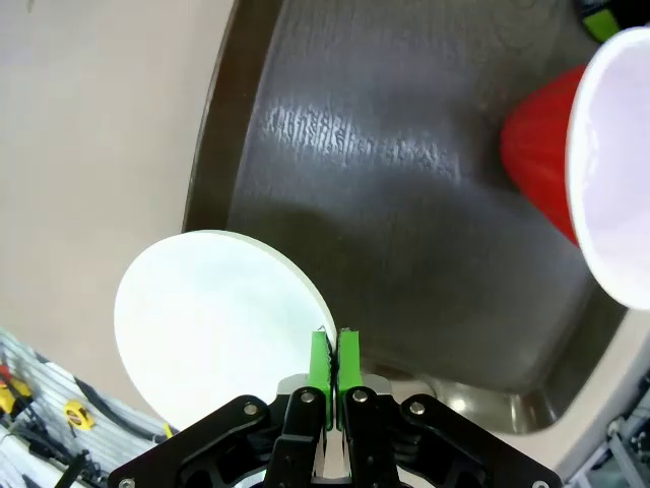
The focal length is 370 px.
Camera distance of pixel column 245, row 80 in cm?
Approximately 18.8 cm.

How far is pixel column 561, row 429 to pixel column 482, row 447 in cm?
Approximately 26.0 cm.

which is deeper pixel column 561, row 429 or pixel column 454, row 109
Pixel column 561, row 429.

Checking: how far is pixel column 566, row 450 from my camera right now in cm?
Approximately 25.6 cm.

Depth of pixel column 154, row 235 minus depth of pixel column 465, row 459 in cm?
Approximately 15.9 cm.

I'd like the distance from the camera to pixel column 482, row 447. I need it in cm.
Approximately 7.8 cm.

